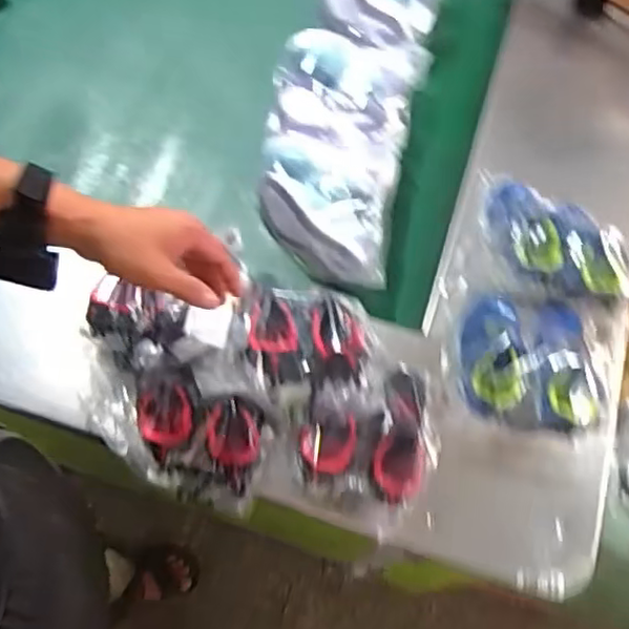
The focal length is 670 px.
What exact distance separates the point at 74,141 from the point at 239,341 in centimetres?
44.5

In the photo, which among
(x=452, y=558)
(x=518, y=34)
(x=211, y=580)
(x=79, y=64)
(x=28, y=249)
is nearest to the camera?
(x=28, y=249)

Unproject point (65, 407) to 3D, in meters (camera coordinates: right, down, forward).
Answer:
(-0.278, 0.105, 0.756)

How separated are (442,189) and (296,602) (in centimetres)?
86.2

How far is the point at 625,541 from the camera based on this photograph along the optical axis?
837 millimetres

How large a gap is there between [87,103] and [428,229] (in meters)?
0.56

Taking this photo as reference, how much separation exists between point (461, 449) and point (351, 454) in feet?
0.48

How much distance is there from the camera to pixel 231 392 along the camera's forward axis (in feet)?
2.34

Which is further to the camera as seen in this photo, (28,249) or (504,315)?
(504,315)

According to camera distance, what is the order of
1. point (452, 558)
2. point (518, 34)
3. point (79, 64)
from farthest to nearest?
point (518, 34) → point (79, 64) → point (452, 558)

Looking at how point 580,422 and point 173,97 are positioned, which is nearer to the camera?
point 580,422

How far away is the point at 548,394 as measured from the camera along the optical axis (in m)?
0.76

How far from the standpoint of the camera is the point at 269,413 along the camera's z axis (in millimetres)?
711

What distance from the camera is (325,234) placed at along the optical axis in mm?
843

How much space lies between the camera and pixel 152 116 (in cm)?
104.6

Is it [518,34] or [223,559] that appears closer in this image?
[518,34]

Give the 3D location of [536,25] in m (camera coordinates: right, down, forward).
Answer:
(0.379, -0.494, 1.151)

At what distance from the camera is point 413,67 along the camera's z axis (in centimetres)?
97.6

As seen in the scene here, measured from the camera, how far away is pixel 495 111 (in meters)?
1.34

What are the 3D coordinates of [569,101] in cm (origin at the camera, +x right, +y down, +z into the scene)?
(47.3, -39.5, 124.7)

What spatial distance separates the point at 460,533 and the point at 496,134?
3.035 feet

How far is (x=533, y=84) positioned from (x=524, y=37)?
11.2cm

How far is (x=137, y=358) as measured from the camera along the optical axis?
2.420 ft
